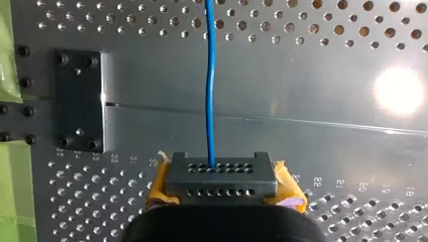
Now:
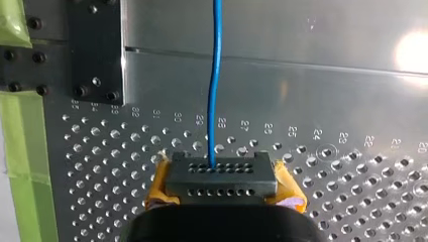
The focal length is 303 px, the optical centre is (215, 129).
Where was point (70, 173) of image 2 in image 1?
[54, 215]
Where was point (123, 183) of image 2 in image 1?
[103, 223]
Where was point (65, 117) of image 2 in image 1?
[50, 164]
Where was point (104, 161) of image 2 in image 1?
[86, 204]
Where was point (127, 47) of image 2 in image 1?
[108, 103]
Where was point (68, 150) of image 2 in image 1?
[52, 194]
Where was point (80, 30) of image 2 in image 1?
[66, 88]
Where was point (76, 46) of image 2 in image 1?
[62, 102]
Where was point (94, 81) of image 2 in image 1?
[77, 131]
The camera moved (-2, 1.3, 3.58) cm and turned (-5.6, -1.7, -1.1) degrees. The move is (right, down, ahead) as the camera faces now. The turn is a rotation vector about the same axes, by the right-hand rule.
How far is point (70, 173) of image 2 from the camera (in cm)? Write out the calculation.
Match in image 1: (54, 215)
Lens distortion: small
Corrected for the turn = (54, 215) rotated by (5.6, 1.7, 1.1) degrees = (67, 180)
Parallax in y = 180 − 173 = 7 px, too small to triangulate
Estimated depth ≈ 31.2 cm
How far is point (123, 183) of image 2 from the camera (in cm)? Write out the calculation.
Match in image 1: (103, 223)
Lens distortion: small
Corrected for the turn = (103, 223) rotated by (5.6, 1.7, 1.1) degrees = (114, 189)
Parallax in x = 114 − 123 = -9 px, too small to triangulate
Estimated depth ≈ 30.2 cm
